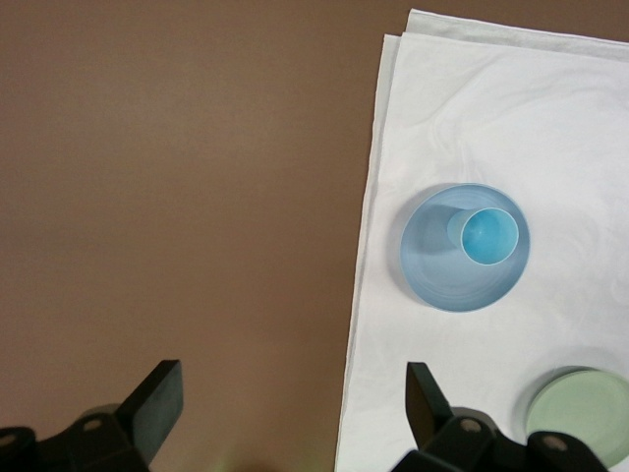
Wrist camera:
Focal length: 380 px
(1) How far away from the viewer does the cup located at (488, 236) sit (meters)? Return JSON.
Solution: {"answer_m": 0.537}
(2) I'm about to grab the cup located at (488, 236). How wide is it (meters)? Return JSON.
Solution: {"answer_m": 0.091}
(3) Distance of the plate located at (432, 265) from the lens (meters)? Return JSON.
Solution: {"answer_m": 0.584}
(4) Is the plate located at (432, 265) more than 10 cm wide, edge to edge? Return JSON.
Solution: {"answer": true}
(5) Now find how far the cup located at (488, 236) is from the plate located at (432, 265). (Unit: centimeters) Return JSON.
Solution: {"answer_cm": 9.2}
